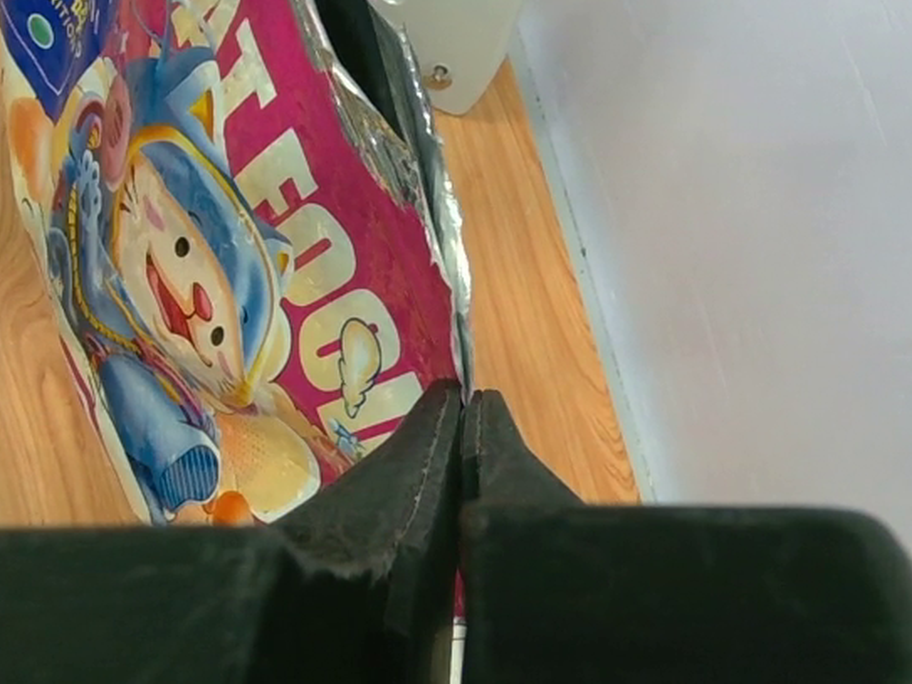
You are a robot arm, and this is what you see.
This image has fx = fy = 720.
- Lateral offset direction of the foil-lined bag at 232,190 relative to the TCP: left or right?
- left
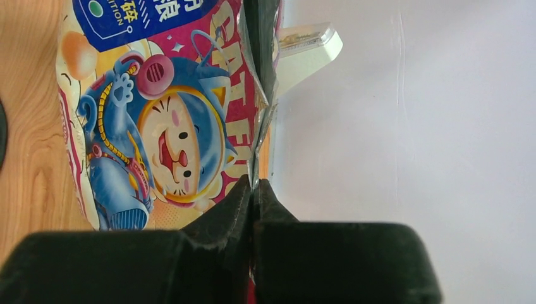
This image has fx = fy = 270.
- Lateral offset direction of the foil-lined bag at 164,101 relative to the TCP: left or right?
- left
